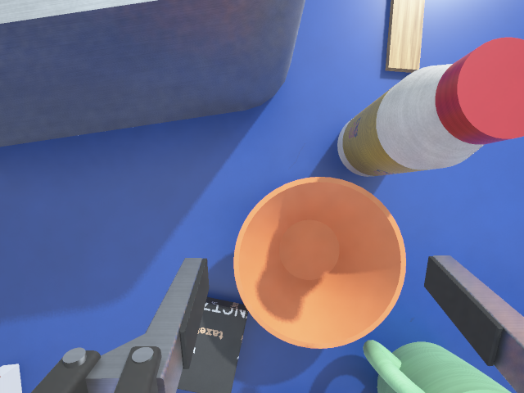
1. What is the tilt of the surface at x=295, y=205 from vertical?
31 deg.
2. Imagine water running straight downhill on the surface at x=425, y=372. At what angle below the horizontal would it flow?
85 deg.
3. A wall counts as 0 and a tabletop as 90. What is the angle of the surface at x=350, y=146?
0 deg.
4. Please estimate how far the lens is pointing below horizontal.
89 deg.
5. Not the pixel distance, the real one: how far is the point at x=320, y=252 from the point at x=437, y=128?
5 inches.
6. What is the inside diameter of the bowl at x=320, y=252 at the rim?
3 inches.
